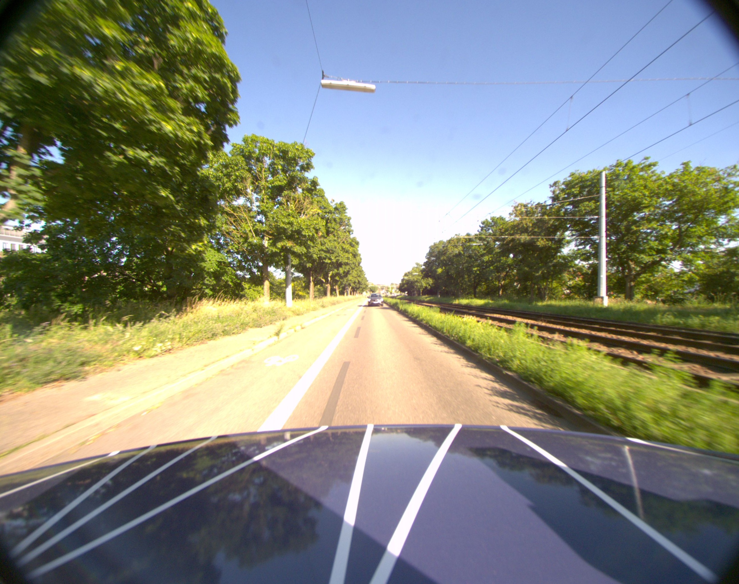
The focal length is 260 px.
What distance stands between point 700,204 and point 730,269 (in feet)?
17.6

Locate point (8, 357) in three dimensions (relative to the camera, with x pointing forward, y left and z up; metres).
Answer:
(4.55, 6.35, -1.10)

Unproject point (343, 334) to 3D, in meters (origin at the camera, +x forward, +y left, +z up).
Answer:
(10.62, 1.12, -1.60)

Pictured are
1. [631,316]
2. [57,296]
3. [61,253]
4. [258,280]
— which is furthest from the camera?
[258,280]

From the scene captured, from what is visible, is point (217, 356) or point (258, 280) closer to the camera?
point (217, 356)

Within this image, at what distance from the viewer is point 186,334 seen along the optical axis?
303 inches

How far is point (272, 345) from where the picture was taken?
8603 mm

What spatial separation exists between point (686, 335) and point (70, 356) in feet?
52.4

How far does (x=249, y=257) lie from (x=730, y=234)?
1524 inches

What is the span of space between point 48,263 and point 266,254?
36.1 ft

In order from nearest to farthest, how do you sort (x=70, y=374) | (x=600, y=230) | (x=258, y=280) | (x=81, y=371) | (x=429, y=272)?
1. (x=70, y=374)
2. (x=81, y=371)
3. (x=258, y=280)
4. (x=600, y=230)
5. (x=429, y=272)

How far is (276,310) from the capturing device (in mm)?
13911

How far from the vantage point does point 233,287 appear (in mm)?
23300

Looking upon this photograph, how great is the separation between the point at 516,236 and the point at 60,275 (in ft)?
122

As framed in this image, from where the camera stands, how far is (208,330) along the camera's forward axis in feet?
27.2

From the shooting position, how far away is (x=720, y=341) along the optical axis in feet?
23.9

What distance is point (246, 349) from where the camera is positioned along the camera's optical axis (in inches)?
301

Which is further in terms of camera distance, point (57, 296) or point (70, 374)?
point (57, 296)

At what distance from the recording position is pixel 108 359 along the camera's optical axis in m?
5.62

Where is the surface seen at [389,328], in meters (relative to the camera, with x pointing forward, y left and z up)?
(11.84, -0.83, -1.55)

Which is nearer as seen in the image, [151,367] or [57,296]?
[151,367]

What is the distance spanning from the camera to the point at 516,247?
99.6ft

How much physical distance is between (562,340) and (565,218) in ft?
75.0
